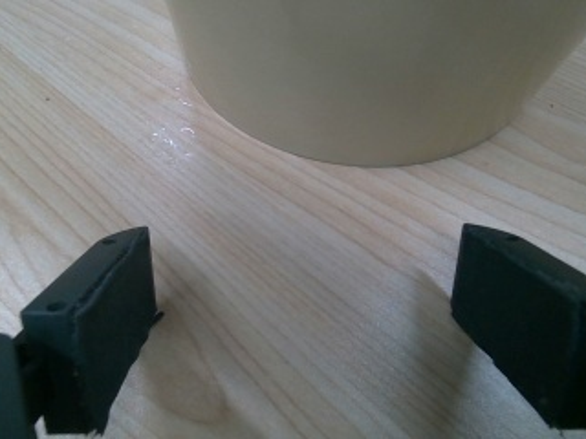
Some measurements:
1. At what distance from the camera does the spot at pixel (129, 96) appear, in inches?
around 5.3 inches
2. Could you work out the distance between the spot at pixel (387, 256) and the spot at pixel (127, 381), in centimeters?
around 7.3 centimeters
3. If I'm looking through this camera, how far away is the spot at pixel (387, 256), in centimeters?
around 11.1 centimeters
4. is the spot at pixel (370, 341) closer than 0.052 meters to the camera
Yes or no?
no
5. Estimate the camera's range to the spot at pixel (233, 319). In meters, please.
around 0.100 meters
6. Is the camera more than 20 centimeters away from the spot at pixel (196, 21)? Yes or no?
no
